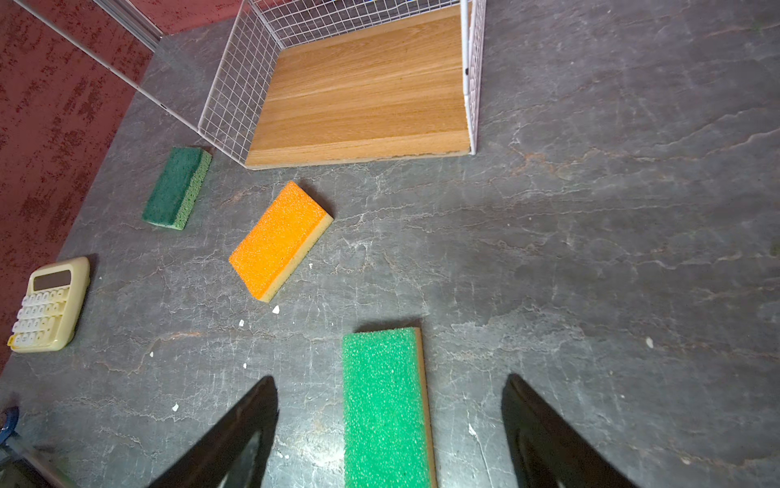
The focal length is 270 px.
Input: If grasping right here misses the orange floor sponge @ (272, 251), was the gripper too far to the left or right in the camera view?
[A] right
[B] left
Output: [A]
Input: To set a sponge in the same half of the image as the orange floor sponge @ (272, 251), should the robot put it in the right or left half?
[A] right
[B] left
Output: [B]
